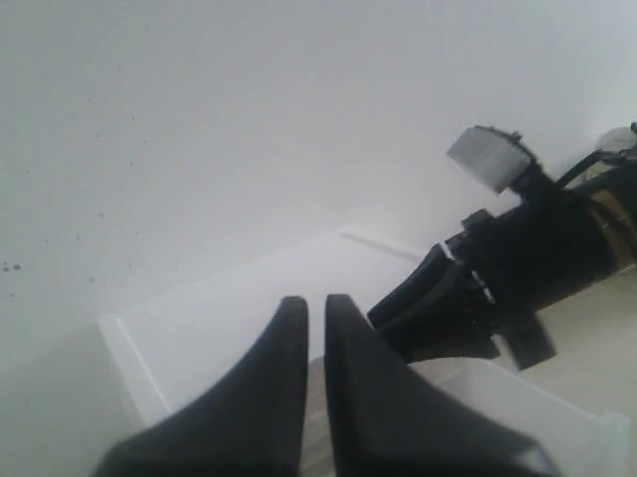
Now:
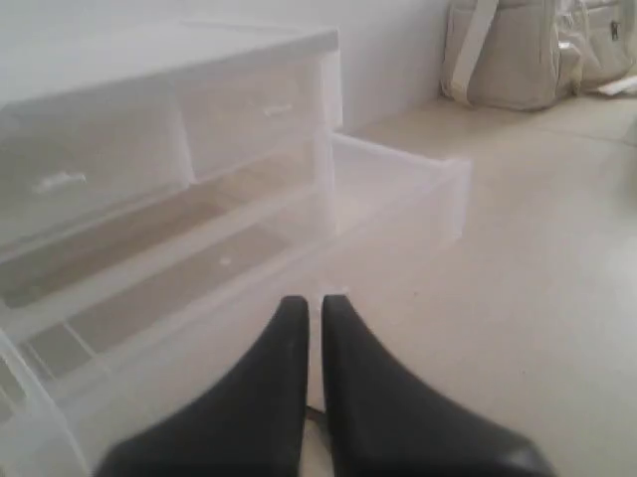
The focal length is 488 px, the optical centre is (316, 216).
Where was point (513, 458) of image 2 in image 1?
on the gripper
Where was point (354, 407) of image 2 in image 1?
on the gripper
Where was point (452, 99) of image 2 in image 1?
hidden
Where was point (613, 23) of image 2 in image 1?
out of view
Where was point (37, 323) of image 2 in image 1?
out of view
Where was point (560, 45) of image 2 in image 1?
out of view
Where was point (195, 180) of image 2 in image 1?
hidden
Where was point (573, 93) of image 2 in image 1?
out of view
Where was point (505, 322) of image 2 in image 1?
out of view
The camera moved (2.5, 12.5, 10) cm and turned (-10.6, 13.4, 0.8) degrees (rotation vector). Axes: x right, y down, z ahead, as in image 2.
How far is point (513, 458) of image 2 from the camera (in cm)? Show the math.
In image 1: it moves with the camera, so can't triangulate
Depth by eye ~ 5.0 cm
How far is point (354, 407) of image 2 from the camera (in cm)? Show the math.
In image 1: it moves with the camera, so can't triangulate
Depth by eye ~ 6.7 cm
